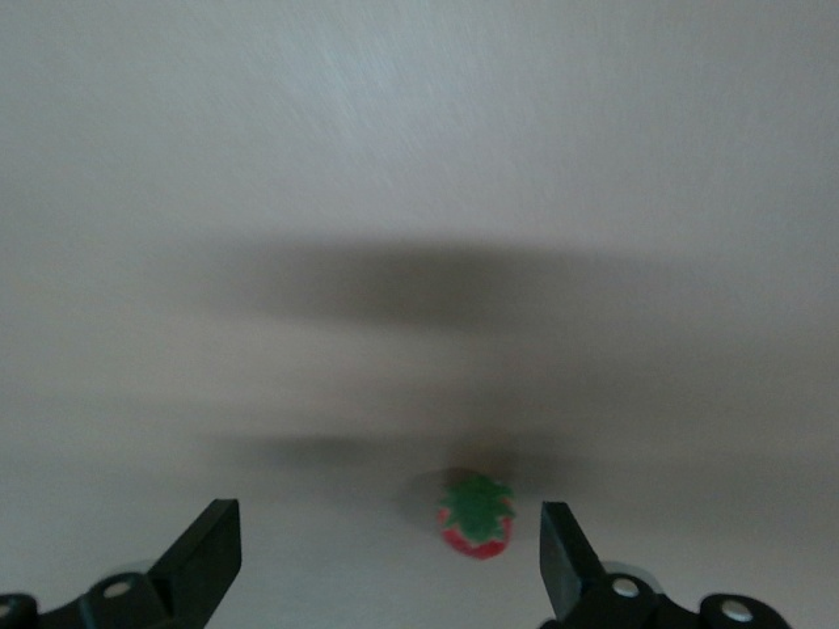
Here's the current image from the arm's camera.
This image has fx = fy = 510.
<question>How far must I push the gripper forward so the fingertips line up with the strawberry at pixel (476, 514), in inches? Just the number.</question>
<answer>1.7</answer>
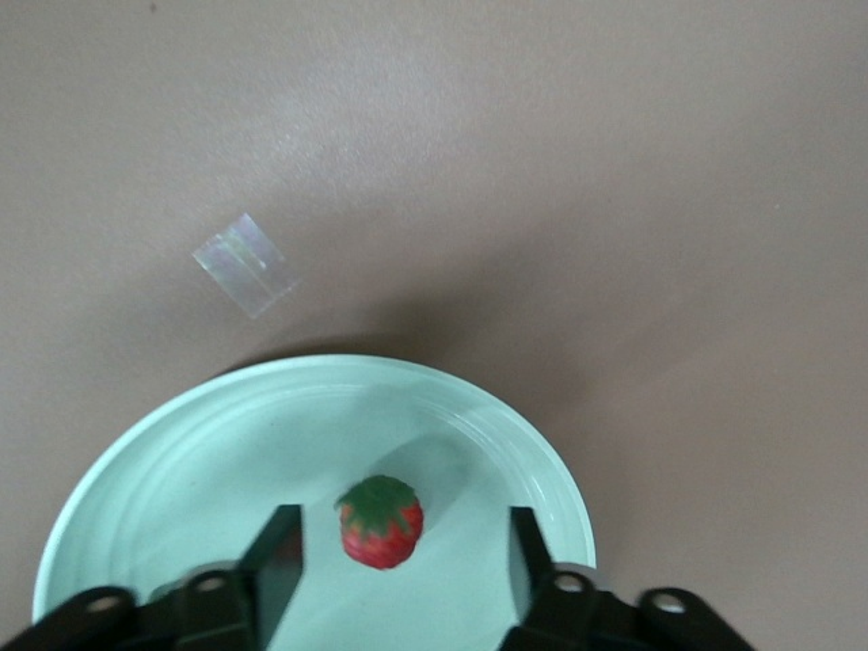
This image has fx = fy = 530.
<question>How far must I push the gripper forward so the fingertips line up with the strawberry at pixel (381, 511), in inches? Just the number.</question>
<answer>0.8</answer>
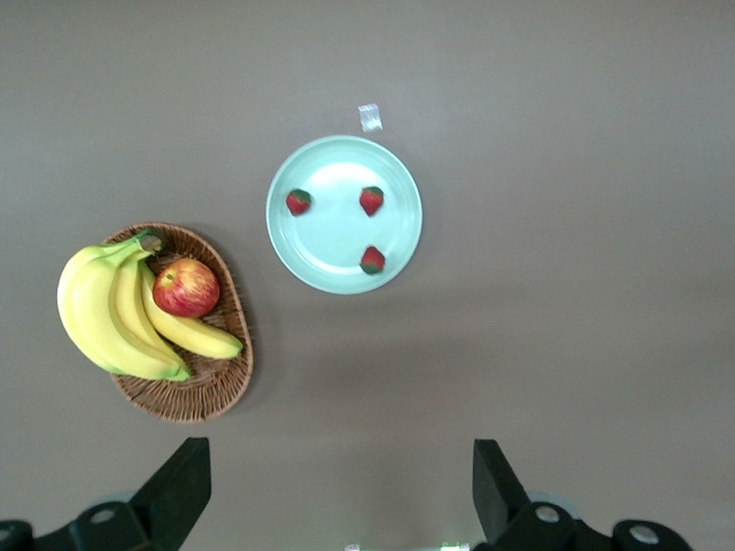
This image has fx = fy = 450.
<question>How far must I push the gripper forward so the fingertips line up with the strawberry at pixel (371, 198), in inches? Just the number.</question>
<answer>15.8</answer>
